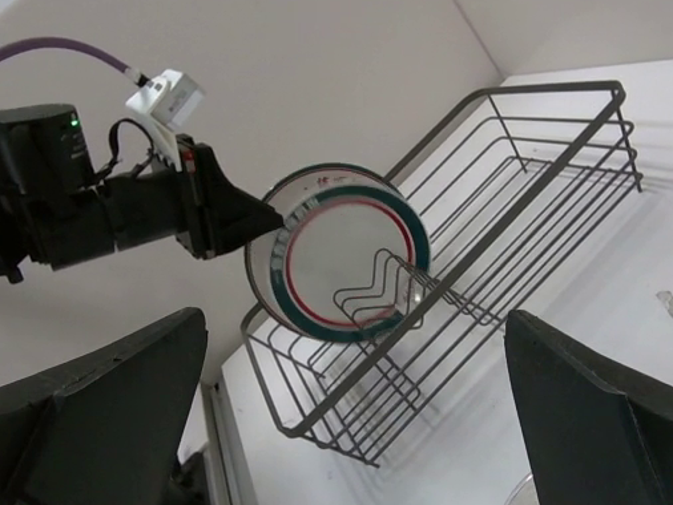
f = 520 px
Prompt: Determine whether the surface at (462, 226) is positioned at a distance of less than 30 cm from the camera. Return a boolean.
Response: false

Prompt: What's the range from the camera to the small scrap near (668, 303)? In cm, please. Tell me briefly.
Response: Approximately 37.7 cm.

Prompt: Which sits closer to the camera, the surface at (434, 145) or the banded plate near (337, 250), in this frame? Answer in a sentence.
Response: The banded plate near (337, 250) is nearer the lens.

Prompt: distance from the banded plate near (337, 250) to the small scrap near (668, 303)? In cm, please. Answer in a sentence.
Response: The distance is about 32.3 cm.

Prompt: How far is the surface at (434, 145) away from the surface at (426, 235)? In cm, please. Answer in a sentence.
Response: They're about 35.9 cm apart.

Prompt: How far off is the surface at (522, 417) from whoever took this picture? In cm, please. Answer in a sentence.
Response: It's about 12.8 cm away.

